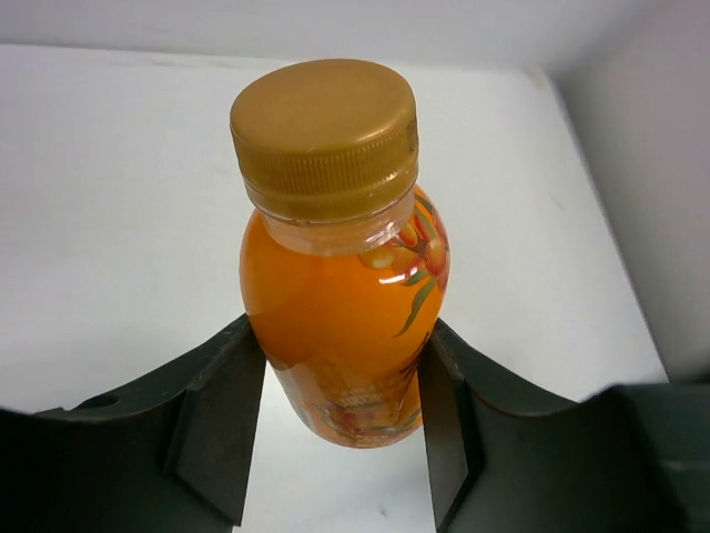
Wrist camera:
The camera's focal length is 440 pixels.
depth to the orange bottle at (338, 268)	9.5 centimetres
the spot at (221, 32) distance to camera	50.6 centimetres
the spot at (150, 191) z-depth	47.5 centimetres
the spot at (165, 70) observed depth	51.9 centimetres
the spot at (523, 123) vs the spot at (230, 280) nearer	the spot at (230, 280)
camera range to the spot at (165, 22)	47.6 centimetres
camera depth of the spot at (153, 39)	49.3 centimetres
